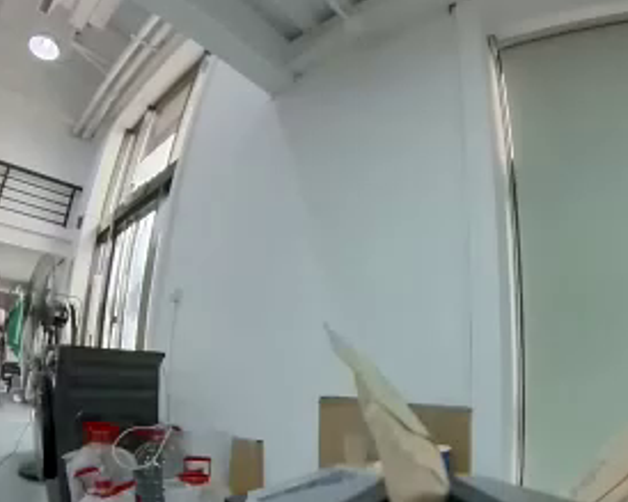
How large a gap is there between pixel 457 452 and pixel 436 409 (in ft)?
0.477

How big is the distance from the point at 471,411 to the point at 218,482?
3.789 ft

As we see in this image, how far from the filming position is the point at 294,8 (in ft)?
5.677

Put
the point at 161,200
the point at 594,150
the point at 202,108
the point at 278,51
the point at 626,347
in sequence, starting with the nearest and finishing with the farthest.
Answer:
1. the point at 626,347
2. the point at 594,150
3. the point at 278,51
4. the point at 202,108
5. the point at 161,200

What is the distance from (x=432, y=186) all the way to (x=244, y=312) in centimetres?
105.5

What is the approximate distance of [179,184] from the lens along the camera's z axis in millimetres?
2658

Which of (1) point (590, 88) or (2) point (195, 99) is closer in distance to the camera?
(1) point (590, 88)

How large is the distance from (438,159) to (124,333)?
352.6 cm

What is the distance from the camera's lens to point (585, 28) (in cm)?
108.9

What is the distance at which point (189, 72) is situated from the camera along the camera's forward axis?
4391 mm

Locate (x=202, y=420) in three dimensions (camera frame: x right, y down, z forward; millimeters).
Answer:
(-631, 871, 1740)

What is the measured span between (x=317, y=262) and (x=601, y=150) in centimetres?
117.2

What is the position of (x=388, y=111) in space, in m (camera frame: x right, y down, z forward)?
(0.290, -0.601, 1.424)

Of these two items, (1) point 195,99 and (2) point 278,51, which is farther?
(1) point 195,99

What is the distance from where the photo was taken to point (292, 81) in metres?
1.957

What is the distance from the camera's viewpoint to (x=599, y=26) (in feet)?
3.441

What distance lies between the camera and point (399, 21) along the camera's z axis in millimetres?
1526

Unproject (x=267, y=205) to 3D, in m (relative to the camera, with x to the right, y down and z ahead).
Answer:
(-0.236, -0.229, 1.788)

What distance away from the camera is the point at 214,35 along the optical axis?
166.1 cm

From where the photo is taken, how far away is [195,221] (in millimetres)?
2302

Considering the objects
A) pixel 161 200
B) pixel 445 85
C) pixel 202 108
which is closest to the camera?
pixel 445 85

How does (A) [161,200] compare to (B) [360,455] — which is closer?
(B) [360,455]

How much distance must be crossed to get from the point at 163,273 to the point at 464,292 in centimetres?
209.6
